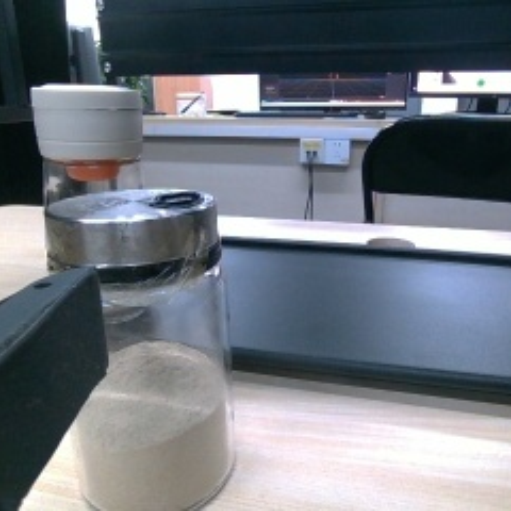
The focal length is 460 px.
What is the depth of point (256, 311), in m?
0.323
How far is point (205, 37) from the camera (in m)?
0.400
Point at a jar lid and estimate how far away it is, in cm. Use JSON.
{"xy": [137, 233], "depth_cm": 13.9}
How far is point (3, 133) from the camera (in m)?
1.531
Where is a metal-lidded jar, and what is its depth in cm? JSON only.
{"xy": [152, 435], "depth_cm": 16.3}
